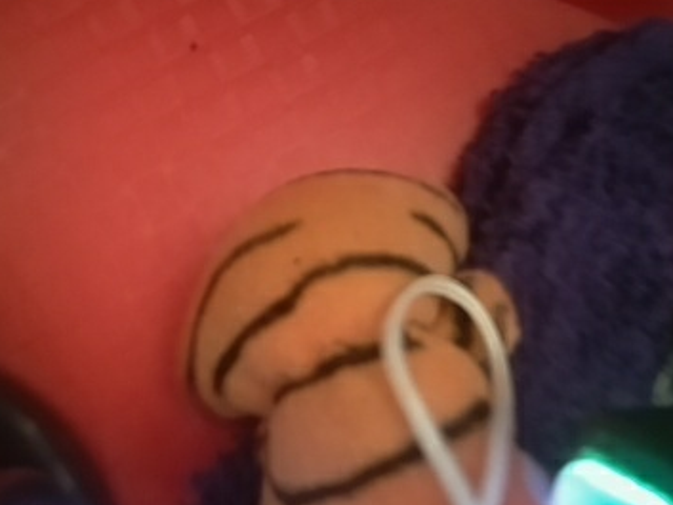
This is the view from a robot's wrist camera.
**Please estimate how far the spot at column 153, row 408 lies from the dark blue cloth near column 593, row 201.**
8.2 centimeters

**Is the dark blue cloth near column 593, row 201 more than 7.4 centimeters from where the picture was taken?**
yes

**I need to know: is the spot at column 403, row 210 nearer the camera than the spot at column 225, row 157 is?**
yes

